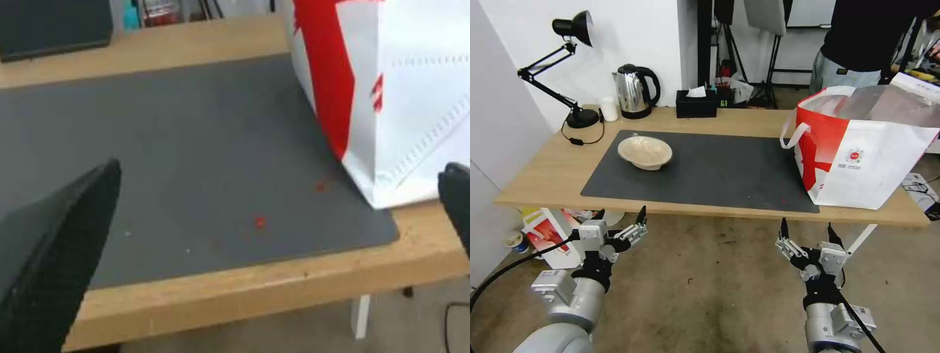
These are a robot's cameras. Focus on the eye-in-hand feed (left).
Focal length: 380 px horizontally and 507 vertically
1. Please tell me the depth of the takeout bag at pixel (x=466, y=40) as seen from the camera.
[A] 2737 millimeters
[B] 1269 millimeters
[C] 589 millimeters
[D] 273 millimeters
[D] 273 millimeters
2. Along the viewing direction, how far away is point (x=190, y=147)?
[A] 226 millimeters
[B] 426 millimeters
[B] 426 millimeters
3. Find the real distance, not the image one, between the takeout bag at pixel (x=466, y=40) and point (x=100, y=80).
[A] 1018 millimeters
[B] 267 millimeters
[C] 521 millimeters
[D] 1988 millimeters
[C] 521 millimeters
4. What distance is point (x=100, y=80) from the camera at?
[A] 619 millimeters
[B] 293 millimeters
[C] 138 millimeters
[A] 619 millimeters
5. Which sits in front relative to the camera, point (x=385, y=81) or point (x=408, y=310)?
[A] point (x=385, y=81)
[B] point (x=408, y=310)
[A] point (x=385, y=81)
